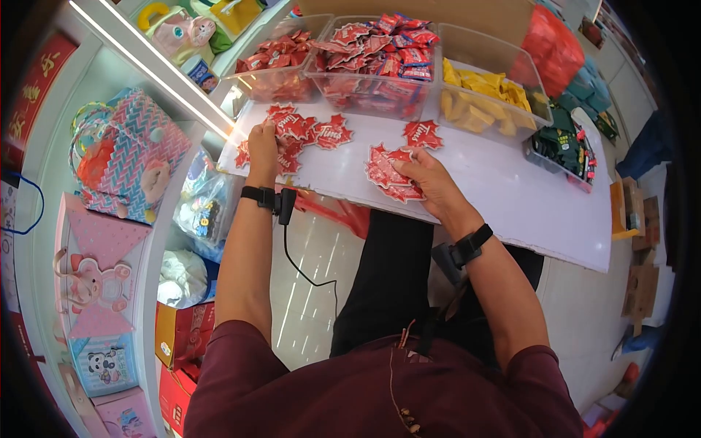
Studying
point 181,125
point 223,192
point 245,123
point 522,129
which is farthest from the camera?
point 223,192

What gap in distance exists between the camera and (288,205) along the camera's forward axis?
41.3 centimetres

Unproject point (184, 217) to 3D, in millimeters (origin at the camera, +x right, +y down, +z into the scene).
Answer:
(-475, 1, 583)

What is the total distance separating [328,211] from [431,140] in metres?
0.447

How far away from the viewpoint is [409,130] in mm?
448

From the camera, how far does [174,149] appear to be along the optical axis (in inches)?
15.19

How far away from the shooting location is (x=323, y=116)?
503 millimetres

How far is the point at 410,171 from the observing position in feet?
1.131

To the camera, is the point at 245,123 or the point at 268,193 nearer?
the point at 268,193

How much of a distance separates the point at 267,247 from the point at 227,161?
1.005 feet

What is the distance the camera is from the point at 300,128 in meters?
0.460

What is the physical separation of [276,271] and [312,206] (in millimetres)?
579

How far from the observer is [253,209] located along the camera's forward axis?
0.355 m

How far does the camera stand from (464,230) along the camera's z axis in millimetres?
292

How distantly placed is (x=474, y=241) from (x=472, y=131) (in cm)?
28.2

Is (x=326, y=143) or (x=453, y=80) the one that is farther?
(x=326, y=143)

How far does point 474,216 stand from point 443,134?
0.227 metres

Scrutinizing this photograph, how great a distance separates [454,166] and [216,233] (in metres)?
0.666

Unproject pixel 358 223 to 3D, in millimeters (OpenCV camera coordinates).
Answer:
(72, 22, 746)

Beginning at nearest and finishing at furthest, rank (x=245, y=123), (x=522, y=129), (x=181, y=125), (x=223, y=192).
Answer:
(x=522, y=129) < (x=181, y=125) < (x=245, y=123) < (x=223, y=192)

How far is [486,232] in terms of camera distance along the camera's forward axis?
28.0 cm

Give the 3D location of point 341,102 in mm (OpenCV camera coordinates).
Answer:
(9, -252, 449)
